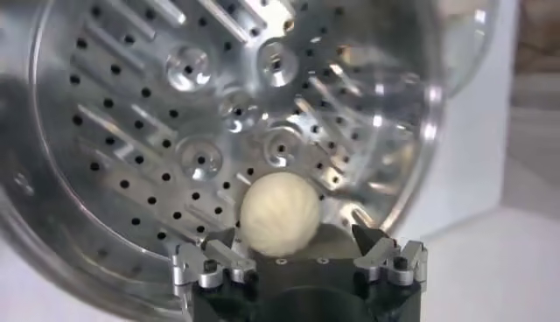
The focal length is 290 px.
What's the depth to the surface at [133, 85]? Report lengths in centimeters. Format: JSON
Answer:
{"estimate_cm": 21.0}
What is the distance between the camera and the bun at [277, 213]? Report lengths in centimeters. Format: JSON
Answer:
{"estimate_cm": 22.1}
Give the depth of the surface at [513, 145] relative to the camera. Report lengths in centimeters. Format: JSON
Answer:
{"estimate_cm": 59.7}
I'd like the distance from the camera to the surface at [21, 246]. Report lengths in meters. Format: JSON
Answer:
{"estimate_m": 0.194}
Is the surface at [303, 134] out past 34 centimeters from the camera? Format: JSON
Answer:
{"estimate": false}
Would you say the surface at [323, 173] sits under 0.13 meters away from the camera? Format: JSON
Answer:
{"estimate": false}
